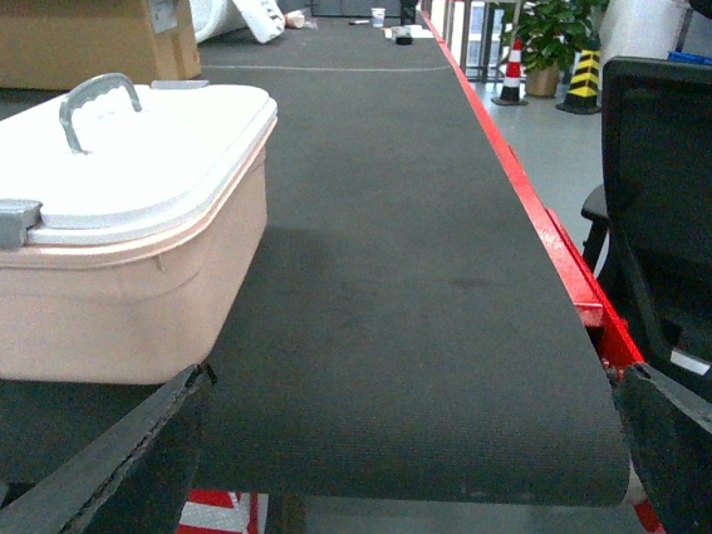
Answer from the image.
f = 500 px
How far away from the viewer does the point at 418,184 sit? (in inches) The camera is 29.5 in from the point at 418,184.
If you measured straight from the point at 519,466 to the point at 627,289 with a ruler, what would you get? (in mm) Around 710 mm.
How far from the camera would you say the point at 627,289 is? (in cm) About 93.6 cm.
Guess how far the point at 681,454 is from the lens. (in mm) The camera is 81 mm from the point at 681,454.
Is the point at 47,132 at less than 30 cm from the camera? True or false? False
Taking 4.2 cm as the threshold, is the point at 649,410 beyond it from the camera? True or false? True
